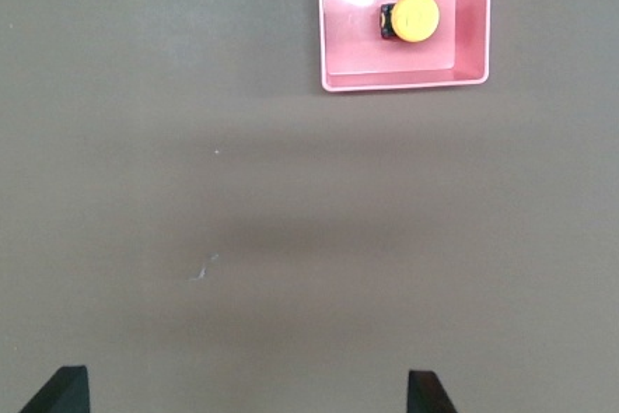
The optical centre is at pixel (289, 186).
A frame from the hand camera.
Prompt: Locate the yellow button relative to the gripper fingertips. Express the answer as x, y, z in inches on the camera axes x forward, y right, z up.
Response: (11.0, 4.5, 7.9)

